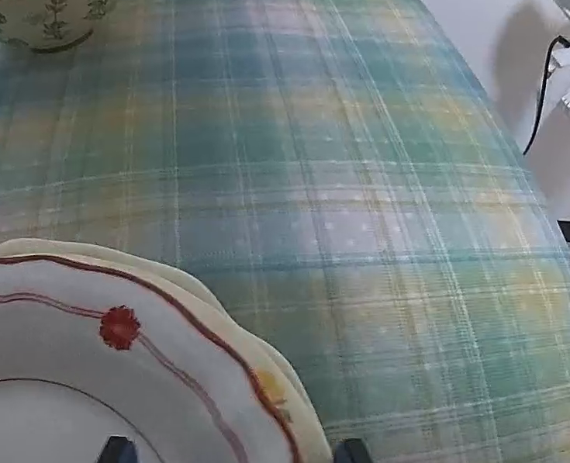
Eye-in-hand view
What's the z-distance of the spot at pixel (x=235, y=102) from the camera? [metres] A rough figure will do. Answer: 0.26 m
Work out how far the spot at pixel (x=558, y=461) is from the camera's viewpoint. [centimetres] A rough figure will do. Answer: 16 cm
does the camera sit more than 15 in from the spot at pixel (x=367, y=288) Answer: no
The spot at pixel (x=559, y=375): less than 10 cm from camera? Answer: no
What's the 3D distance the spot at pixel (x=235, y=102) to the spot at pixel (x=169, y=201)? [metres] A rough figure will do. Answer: 0.08 m
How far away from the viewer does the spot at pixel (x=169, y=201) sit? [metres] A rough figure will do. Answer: 0.22 m
